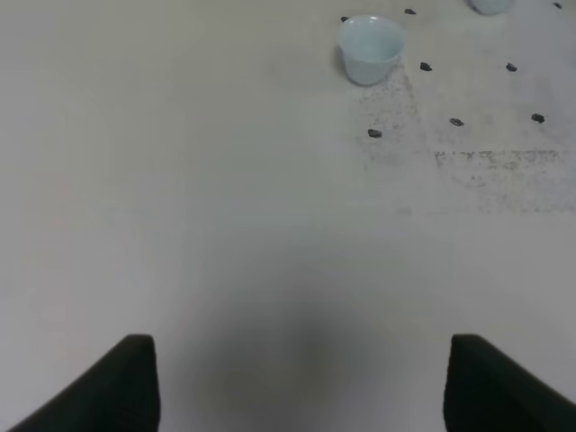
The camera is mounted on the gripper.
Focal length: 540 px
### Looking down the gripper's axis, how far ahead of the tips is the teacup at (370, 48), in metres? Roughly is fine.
about 0.39 m

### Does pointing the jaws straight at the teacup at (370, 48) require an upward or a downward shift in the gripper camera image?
up

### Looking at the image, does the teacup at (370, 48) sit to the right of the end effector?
yes

